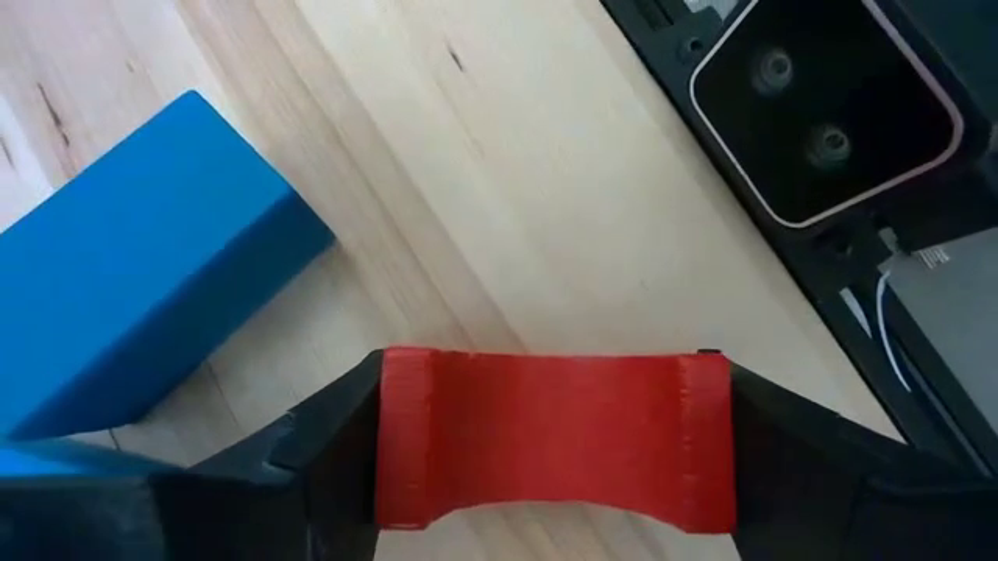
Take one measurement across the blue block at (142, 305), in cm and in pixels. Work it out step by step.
Actual size ≈ 4.0 cm
Endpoints: (48, 198), (195, 366)
Size in the image = sqrt((195 - 48)^2 + (366 - 198)^2) = 223 px
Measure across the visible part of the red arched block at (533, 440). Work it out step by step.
Actual size ≈ 6.2 cm
Endpoints: (378, 438), (734, 443)
Size in the image = sqrt((734 - 378)^2 + (443 - 438)^2) = 356 px
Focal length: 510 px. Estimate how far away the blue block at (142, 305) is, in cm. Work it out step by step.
Distance = focal length * actual size / size in the image = 510 * 4.0 / 223 = 9.1 cm
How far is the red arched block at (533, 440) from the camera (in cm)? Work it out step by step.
Distance = focal length * actual size / size in the image = 510 * 6.2 / 356 = 8.9 cm
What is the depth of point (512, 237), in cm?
12.1
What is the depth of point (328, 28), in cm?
12.7
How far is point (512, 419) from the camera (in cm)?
8.9
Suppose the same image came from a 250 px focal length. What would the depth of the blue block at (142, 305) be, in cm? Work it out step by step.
Distance = focal length * actual size / size in the image = 250 * 4.0 / 223 = 4.5 cm
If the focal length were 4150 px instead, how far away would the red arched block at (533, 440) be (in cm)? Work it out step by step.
Distance = focal length * actual size / size in the image = 4150 * 6.2 / 356 = 72.3 cm
